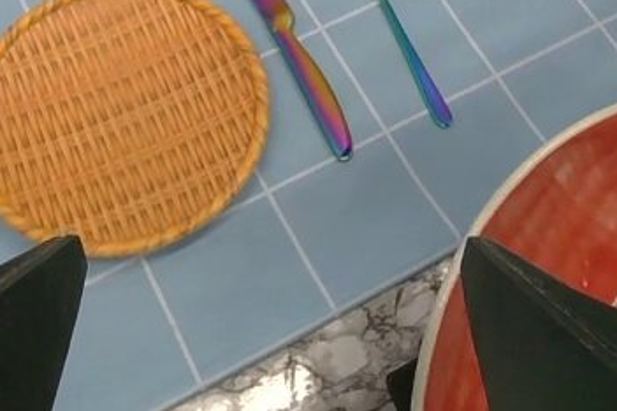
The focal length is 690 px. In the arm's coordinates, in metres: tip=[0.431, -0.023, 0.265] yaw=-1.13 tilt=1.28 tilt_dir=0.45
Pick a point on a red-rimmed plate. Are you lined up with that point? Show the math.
Red-rimmed plate: at (589, 204)
Spot straight below the gripper: (292, 380)
Gap right in the picture ≈ 0.112 m
Gap up in the picture ≈ 0.047 m
Picture right, in the arm's axes = (cos(yaw), sin(yaw)) = (cos(-1.13), sin(-1.13)) = (0.427, -0.904)
Picture up, in the arm's axes = (-sin(yaw), cos(yaw)) = (0.904, 0.427)
Move = gap right × picture right + gap up × picture up = 0.112 × (0.427, -0.904) + 0.047 × (0.904, 0.427) = (0.090, -0.081) m
Goal = tip + move = (0.431, -0.023) + (0.090, -0.081) = (0.521, -0.104) m
Length of the move = √(0.090² + (-0.081)²) = 0.121 m
Lined up (within 0.02 m)? 0.121 ≥ 0.02, so no
